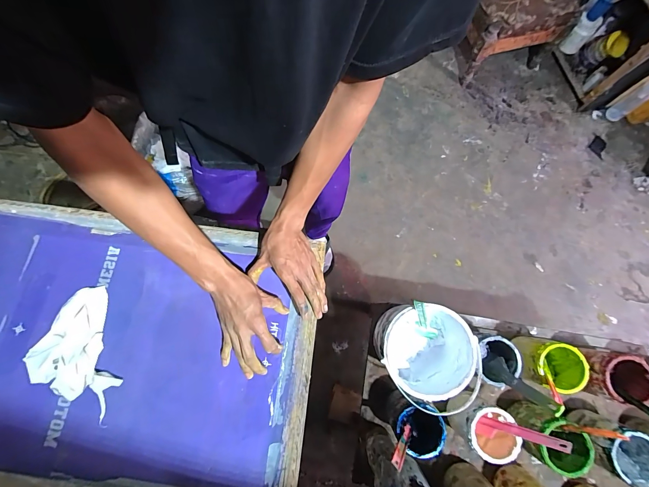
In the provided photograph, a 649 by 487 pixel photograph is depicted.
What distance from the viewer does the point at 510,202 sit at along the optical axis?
1468mm

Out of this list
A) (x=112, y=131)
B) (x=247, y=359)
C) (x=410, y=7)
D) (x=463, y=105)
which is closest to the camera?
(x=410, y=7)

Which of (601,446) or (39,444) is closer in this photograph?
(39,444)

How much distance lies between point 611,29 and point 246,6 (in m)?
2.41

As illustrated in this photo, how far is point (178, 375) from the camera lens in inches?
19.06

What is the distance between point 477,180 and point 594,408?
1.02m

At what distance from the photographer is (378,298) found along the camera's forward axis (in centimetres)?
133.3

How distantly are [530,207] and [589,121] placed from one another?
0.79 metres

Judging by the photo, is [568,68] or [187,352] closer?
[187,352]

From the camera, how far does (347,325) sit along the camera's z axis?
1.32m

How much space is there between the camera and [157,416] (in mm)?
468

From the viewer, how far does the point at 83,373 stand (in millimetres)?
465

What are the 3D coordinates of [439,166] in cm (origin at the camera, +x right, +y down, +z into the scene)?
(58.9, -39.3, 150.2)

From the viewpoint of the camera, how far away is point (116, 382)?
1.550 feet

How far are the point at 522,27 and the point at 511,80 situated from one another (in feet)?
1.29

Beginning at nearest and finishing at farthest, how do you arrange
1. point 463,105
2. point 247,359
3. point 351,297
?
point 247,359, point 351,297, point 463,105

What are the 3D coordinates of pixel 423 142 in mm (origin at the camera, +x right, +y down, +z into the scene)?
(523, -534, 1546)

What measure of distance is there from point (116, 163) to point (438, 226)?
1.33m

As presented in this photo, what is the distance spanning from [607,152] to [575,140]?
19.8 cm

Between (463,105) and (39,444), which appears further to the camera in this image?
(463,105)

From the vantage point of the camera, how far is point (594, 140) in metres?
1.68

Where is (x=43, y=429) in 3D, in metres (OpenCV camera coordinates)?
(-0.442, 0.293, 0.461)

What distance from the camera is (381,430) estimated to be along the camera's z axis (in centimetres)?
72.6
